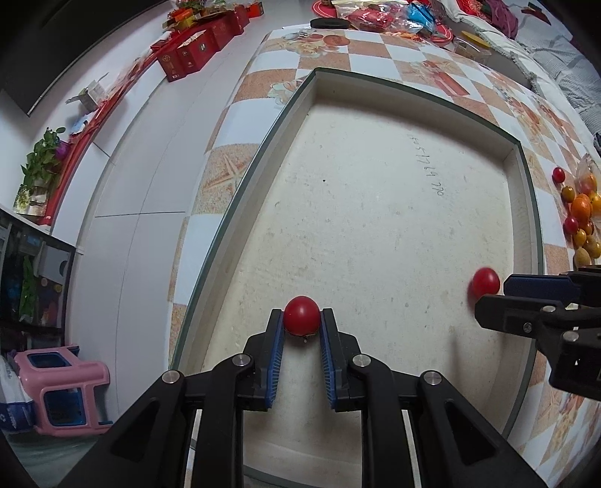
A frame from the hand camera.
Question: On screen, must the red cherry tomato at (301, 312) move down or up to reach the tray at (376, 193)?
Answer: up

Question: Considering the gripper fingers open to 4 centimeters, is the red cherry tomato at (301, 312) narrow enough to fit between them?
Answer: yes

